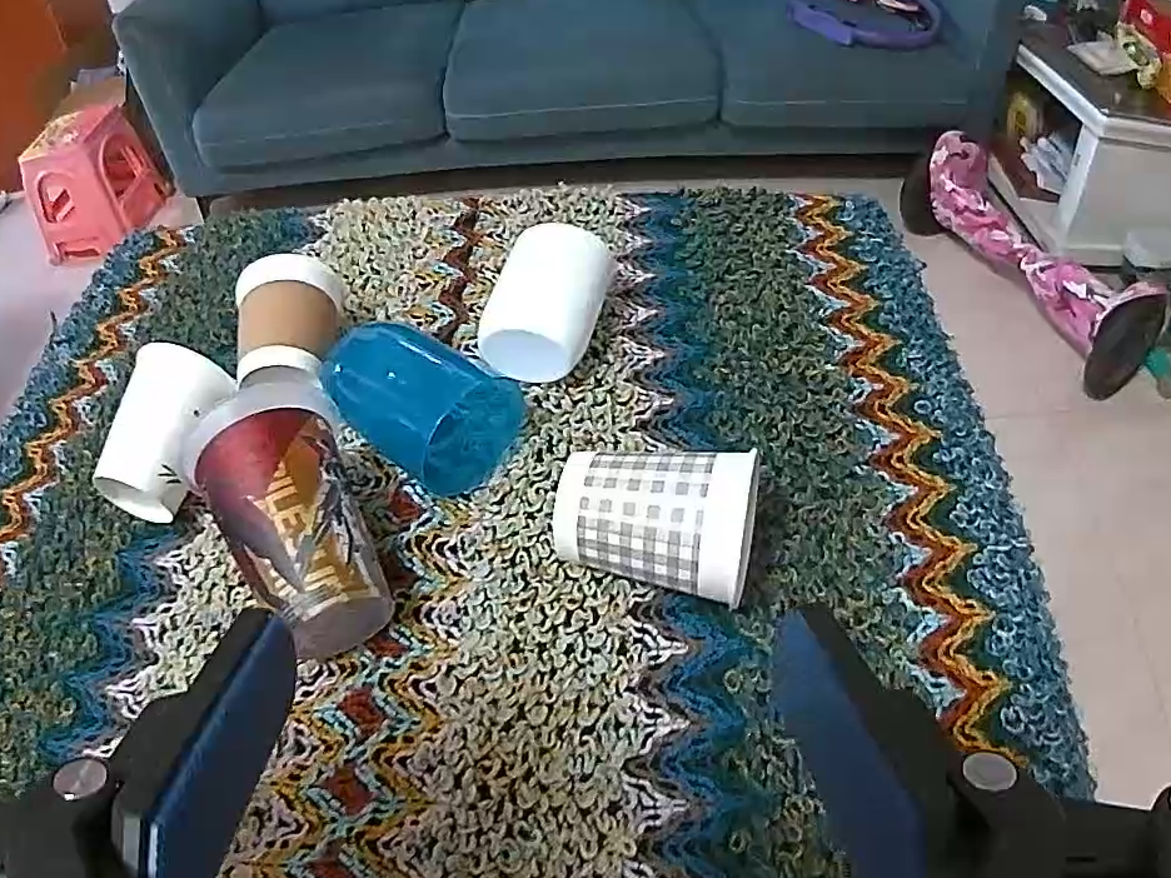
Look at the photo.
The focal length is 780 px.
<question>From the camera's view, does the blue plastic cup located at [410, 394] sit to the right or to the left of the pink stool located at [90, 180]?
1) left
2) right</question>
<answer>2</answer>
<question>Quick one: the blue plastic cup located at [410, 394] narrower than 1 inch?
1) No
2) Yes</question>
<answer>1</answer>
<question>Does sliding the blue plastic cup located at [410, 394] across to the pink stool located at [90, 180] bring it closer to the camera or take it farther from the camera?
1) closer
2) farther</question>
<answer>2</answer>
<question>With the pink stool located at [90, 180] as the fixed target, is the blue plastic cup located at [410, 394] moved down or up in the image?
1) down
2) up</question>
<answer>2</answer>
